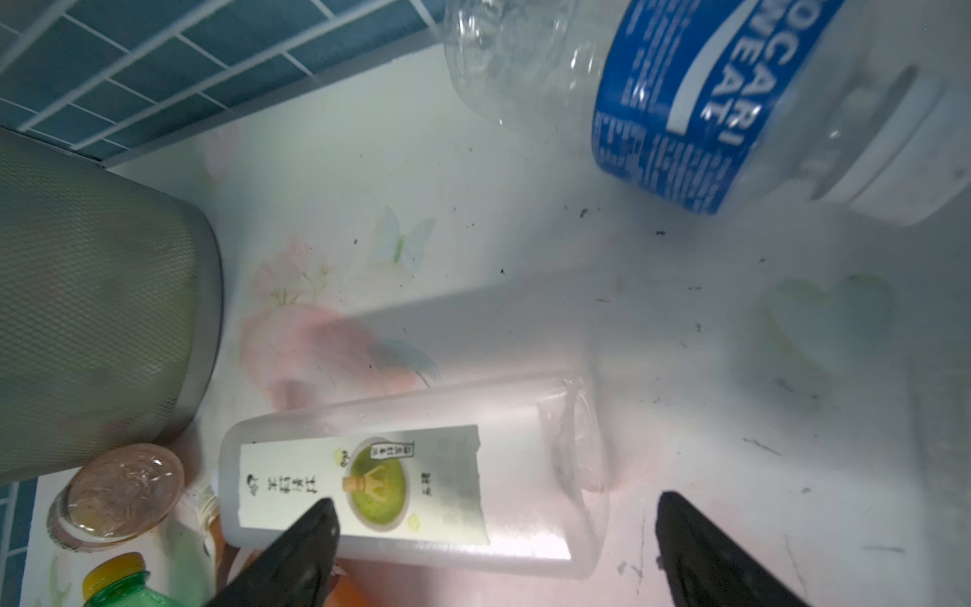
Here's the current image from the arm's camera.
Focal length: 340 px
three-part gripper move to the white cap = 10.3 cm to the right, 7.8 cm up, 2.9 cm forward
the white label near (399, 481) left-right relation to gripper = left
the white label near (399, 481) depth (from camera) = 11.6 cm
